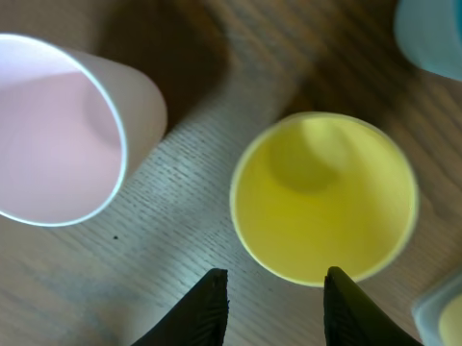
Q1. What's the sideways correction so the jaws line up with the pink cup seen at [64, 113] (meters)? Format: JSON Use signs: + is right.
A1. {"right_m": -0.118}

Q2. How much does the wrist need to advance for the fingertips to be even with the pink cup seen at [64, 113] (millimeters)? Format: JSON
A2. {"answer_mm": 106}

